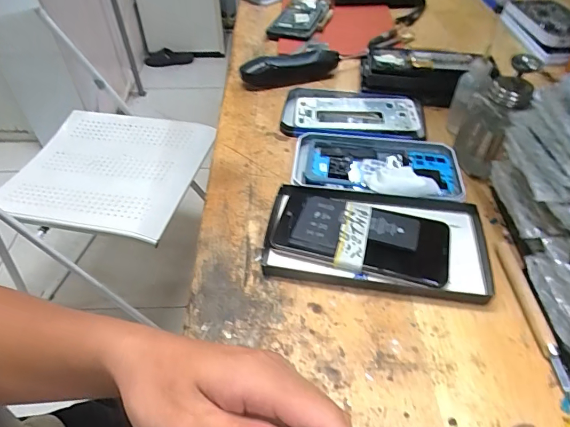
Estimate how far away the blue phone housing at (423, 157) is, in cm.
44.5
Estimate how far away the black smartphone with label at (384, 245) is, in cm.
36.9
